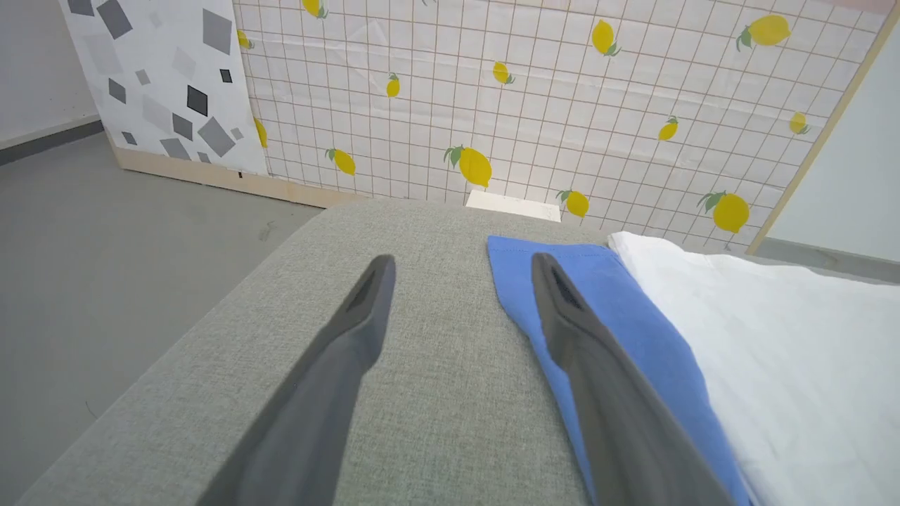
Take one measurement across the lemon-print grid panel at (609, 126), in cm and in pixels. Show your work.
Real span ≈ 123.4 cm
Edges: (266, 126), (823, 126)
Span in the image = 823 - 266 = 557 px
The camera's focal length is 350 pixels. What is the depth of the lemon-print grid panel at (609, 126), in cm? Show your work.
Distance from the camera = focal length · real span / span in the image = 350 · 123.4 / 557 = 77.5 cm
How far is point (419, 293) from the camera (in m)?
0.237
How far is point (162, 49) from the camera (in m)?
0.826
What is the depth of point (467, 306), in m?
0.228
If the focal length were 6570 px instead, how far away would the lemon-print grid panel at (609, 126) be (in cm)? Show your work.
Distance from the camera = focal length · real span / span in the image = 6570 · 123.4 / 557 = 1455.5 cm
